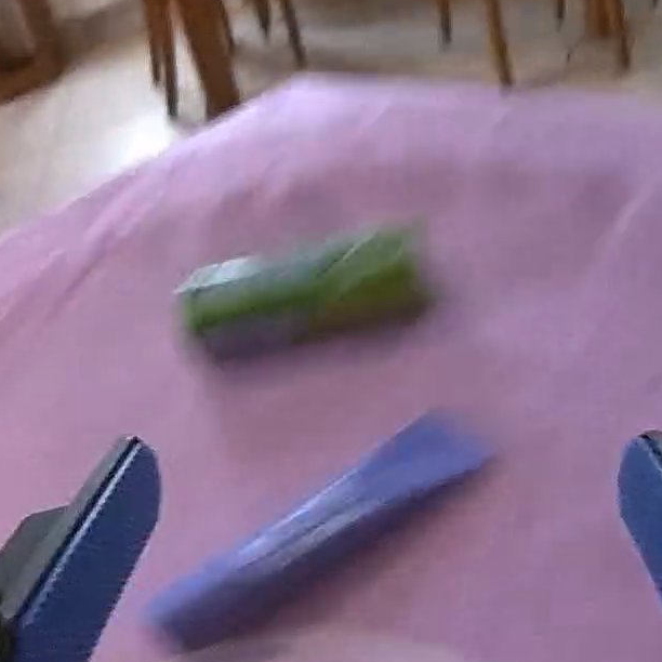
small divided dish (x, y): Small divided dish not found.
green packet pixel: <308, 289>
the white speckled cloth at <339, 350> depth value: Not in view.
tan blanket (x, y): Not in frame.
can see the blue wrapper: 1.
